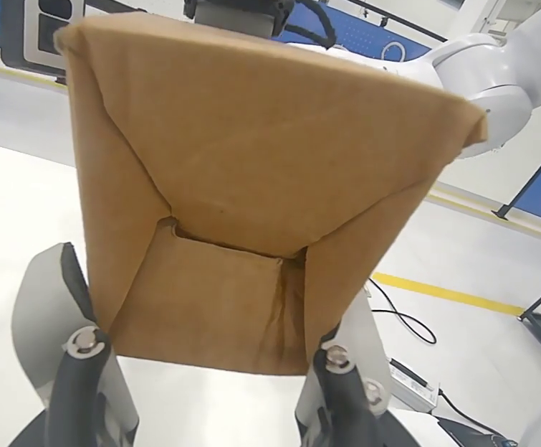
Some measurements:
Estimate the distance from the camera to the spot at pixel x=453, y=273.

231.7 centimetres

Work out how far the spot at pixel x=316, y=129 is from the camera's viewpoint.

7.7 centimetres

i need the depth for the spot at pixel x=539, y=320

209.6 centimetres

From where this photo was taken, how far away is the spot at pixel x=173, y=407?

28.2 centimetres

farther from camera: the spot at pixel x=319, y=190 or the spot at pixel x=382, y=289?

The spot at pixel x=382, y=289

